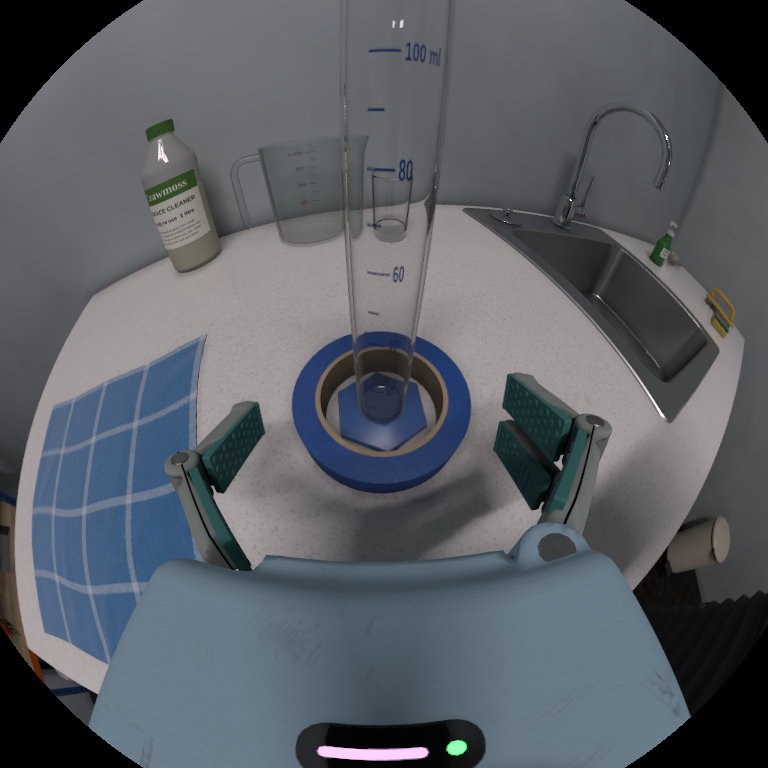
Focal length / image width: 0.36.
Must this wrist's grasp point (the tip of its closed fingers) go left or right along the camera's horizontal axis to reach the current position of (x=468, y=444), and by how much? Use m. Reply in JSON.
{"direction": "right", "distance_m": 0.058}

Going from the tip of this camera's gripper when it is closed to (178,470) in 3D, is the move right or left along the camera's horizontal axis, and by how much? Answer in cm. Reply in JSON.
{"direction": "left", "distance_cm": 6.9}

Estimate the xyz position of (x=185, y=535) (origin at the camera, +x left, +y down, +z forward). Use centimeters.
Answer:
(13.0, 9.9, 12.6)

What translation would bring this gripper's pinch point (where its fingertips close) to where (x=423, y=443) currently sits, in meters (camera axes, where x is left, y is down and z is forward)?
(-0.023, 0.017, 0.019)

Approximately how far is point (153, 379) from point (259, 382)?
0.403 ft

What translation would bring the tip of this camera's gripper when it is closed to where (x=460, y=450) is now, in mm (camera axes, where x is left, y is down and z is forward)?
(-52, 28, 43)

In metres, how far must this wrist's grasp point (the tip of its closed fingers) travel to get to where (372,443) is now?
0.04

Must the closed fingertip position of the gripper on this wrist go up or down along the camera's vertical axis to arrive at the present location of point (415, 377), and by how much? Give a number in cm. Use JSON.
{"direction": "up", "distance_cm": 2.1}

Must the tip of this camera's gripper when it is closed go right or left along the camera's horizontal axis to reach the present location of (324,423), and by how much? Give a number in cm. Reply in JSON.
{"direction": "left", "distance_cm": 3.3}

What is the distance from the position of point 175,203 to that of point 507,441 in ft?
1.41

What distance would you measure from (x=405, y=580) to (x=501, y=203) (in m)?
0.67

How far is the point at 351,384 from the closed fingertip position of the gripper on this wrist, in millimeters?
69

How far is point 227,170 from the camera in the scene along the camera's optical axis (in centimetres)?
28.6

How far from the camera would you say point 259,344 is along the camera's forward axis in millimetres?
222

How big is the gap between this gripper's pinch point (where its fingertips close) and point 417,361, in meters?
0.07

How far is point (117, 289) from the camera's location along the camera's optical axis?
1.006 feet

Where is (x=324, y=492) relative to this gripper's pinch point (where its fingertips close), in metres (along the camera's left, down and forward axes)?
(0.035, 0.050, 0.025)

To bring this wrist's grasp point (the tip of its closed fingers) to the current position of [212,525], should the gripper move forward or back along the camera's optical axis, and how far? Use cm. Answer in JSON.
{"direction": "back", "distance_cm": 7.5}

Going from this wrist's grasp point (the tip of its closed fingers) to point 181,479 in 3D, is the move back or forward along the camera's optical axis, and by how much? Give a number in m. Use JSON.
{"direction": "back", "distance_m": 0.057}

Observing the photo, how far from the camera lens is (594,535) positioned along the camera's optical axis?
13.1 cm
